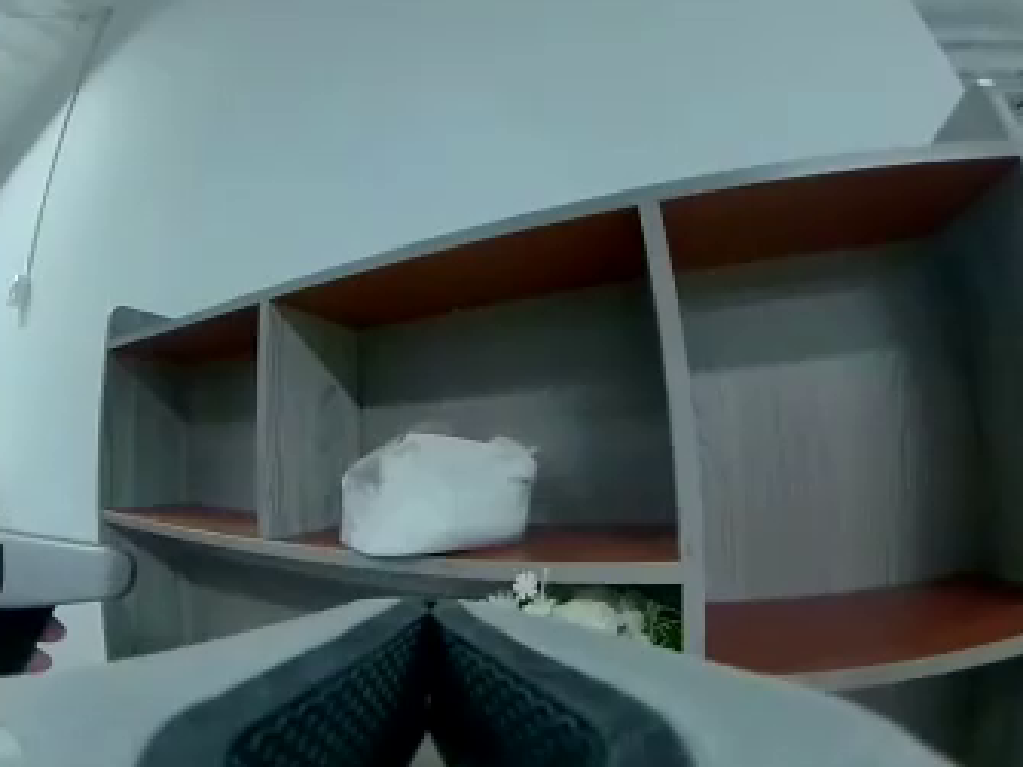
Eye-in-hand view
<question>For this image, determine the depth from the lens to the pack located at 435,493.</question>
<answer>29.0 centimeters</answer>
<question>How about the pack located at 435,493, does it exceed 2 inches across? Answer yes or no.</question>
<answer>yes</answer>
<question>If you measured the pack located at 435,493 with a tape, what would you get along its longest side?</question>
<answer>12.8 centimeters</answer>
